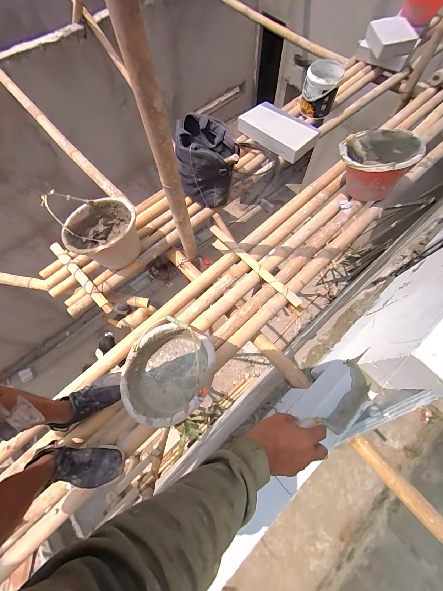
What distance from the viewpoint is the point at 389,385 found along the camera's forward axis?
51.7 cm

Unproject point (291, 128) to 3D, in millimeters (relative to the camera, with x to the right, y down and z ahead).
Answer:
(374, -885, 1269)

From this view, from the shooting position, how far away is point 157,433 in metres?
2.040

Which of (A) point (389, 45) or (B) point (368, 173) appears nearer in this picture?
(B) point (368, 173)

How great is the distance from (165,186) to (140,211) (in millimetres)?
509

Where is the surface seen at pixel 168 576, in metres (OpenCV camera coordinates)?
(-0.051, 0.270, 0.230)

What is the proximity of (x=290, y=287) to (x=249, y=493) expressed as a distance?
29.97 inches

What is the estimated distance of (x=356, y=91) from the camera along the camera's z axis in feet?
5.530

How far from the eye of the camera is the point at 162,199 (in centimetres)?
123.5

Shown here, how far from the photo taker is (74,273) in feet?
3.443

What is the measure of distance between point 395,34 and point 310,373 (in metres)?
2.056

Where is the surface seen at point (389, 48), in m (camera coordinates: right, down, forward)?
(1.052, -1.546, 1.499)

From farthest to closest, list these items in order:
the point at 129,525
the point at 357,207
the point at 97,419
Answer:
the point at 357,207
the point at 97,419
the point at 129,525

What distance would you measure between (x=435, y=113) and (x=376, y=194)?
1.031 metres

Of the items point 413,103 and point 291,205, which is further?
point 413,103

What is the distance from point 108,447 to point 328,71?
6.684ft

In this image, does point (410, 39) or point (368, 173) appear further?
point (410, 39)

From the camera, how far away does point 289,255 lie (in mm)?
1073

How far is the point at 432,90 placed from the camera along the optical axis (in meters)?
1.524

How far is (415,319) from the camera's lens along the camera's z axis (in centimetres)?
50.4

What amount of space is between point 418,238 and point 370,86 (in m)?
1.222

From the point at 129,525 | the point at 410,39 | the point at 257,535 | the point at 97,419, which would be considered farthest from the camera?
the point at 410,39

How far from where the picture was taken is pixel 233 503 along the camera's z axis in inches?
12.29
